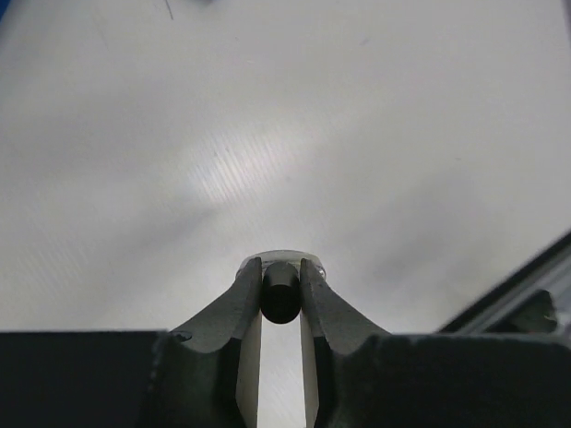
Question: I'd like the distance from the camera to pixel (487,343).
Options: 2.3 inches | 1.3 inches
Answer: 1.3 inches

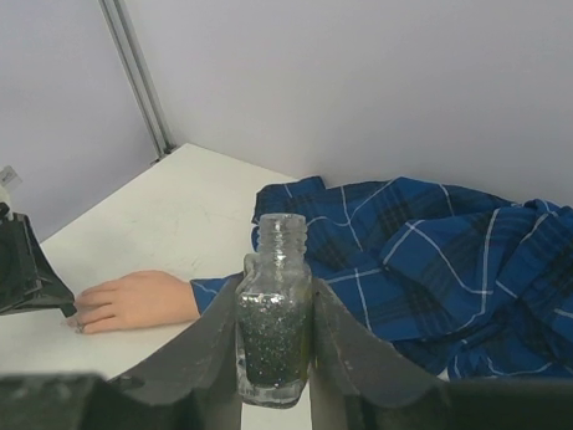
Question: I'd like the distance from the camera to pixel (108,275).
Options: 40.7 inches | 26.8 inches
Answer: 26.8 inches

